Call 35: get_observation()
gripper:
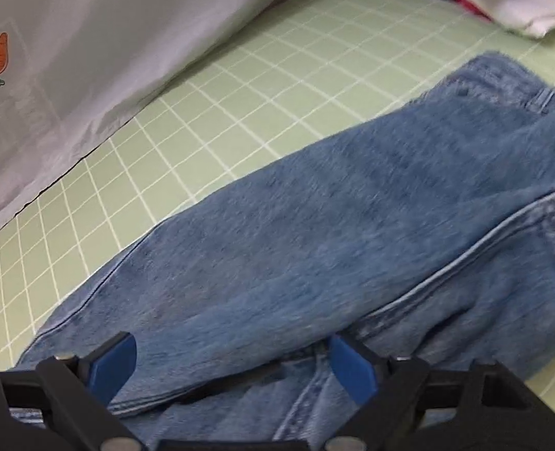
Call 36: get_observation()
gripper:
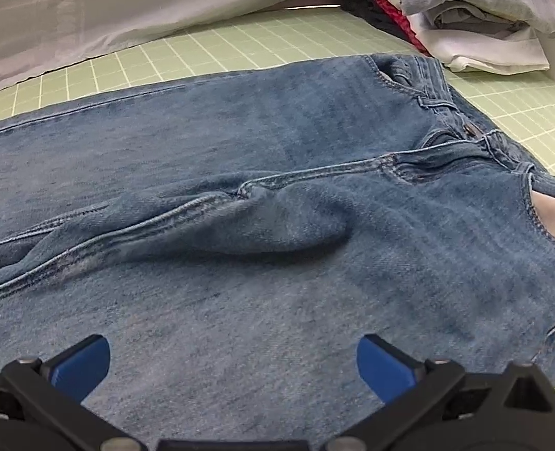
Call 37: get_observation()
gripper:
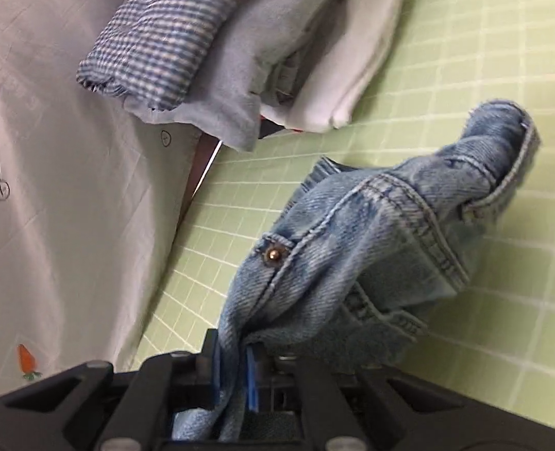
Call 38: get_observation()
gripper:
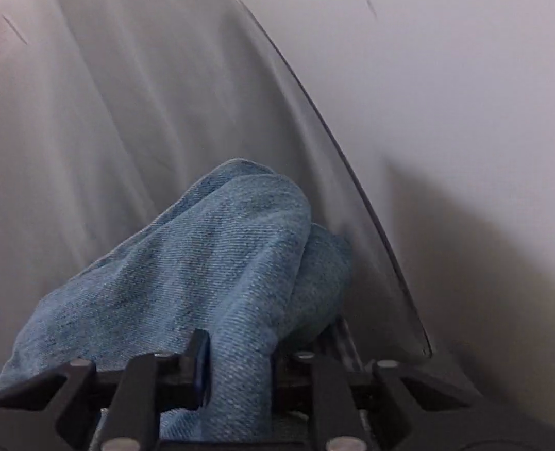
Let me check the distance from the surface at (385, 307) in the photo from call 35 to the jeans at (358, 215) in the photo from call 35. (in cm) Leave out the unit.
8.2
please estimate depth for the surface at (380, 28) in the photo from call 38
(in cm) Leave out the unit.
17.3
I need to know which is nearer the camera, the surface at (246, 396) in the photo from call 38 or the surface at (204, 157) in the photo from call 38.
surface at (246, 396) in the photo from call 38
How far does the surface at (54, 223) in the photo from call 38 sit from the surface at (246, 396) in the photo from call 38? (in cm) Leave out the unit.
24.9
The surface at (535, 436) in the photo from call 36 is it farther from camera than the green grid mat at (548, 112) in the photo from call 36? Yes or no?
no
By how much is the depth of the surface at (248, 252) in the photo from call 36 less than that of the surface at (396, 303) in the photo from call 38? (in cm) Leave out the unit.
5.8
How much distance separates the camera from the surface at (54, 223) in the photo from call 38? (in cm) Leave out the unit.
27.2
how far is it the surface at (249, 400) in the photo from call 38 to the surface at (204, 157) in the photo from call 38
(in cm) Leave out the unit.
21.1
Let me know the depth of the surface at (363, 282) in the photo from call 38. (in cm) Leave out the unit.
29.8
